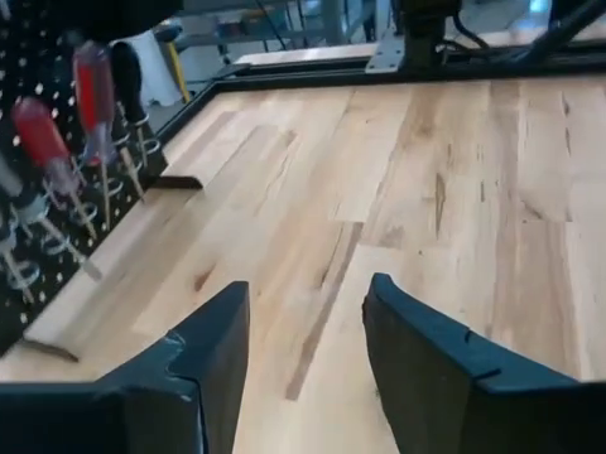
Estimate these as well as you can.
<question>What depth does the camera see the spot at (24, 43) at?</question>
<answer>about 348 mm</answer>
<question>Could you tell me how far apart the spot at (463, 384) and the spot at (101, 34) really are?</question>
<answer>about 388 mm</answer>
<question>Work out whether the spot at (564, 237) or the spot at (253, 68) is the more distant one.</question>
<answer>the spot at (253, 68)</answer>
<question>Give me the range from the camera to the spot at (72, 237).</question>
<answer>about 397 mm</answer>
